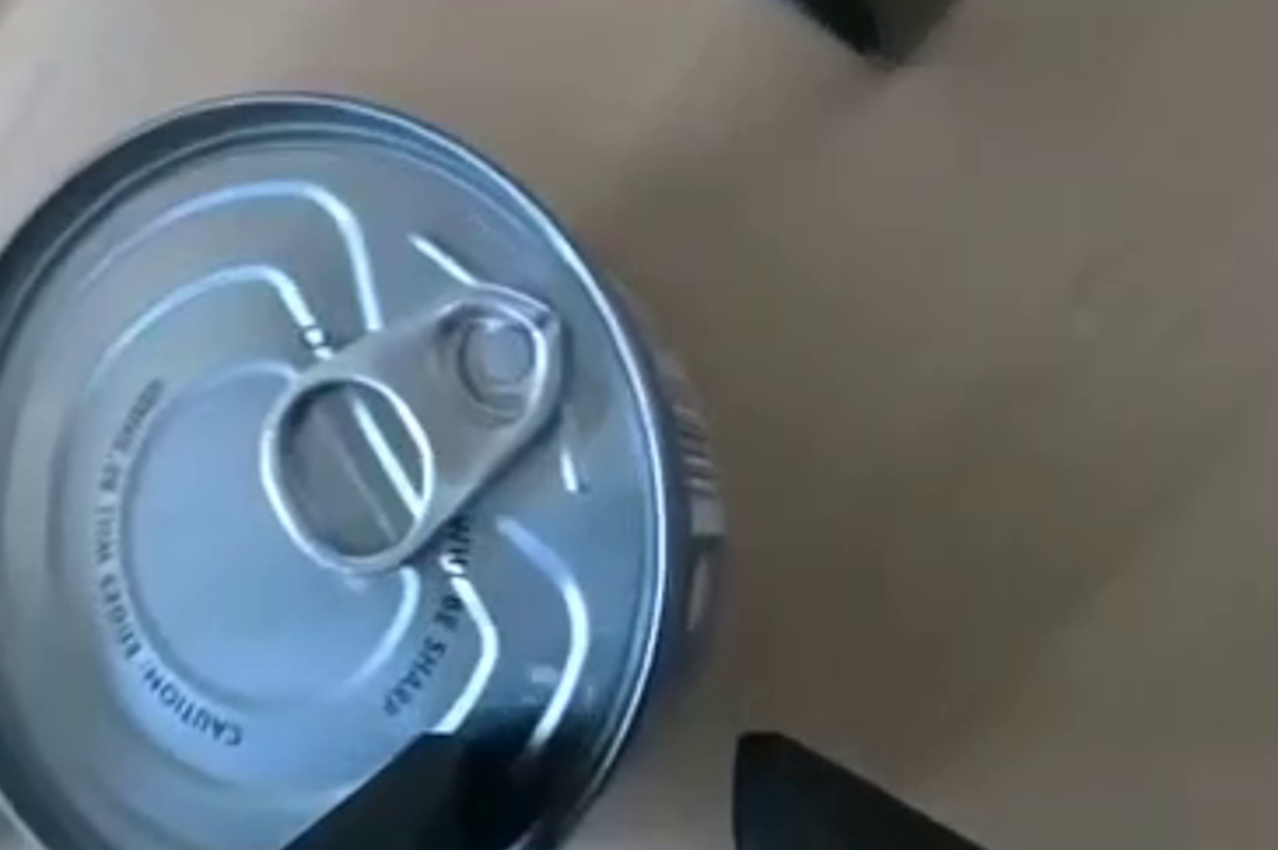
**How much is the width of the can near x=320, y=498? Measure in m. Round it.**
0.08

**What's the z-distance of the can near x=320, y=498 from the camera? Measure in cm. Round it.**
10

